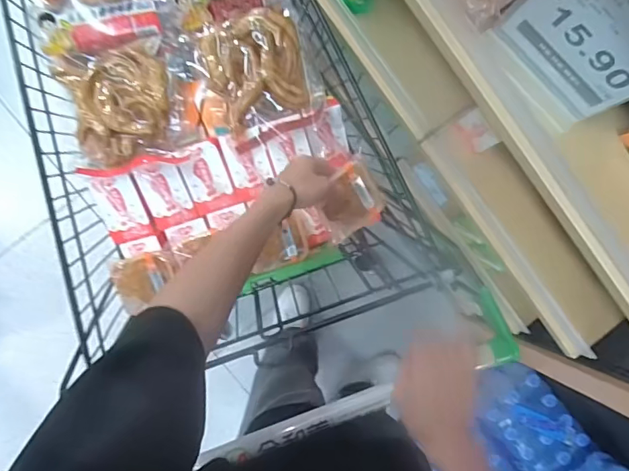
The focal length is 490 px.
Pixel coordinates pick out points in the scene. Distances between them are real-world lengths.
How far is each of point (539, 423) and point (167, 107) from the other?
1092 mm

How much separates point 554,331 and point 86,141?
81.2cm

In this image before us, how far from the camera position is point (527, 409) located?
1161 millimetres

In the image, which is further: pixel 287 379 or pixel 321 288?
pixel 321 288

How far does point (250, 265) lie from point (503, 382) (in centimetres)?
92.0

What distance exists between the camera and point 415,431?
0.498m

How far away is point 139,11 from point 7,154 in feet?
3.189

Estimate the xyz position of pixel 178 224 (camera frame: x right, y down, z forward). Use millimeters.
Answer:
(-214, -17, 780)

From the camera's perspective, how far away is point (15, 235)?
56.47 inches

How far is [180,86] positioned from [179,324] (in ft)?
1.519

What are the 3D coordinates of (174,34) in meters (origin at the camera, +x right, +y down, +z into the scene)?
(-0.205, -0.296, 0.742)

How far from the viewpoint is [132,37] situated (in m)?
0.718

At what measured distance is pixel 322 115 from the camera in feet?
2.477

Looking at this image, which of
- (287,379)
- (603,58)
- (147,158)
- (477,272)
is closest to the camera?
(603,58)

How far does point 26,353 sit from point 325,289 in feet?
3.020

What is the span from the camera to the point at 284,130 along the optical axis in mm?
755

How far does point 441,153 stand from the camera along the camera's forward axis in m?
0.819

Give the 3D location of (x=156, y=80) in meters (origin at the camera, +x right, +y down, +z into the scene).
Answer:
(-0.226, -0.223, 0.723)

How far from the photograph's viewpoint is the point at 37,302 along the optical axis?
144.7 cm

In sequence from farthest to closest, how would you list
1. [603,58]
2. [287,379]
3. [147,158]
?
[287,379], [147,158], [603,58]

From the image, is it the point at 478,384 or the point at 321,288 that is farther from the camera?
the point at 321,288

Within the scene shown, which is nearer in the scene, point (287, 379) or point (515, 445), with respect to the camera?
point (287, 379)

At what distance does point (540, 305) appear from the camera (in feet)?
2.731
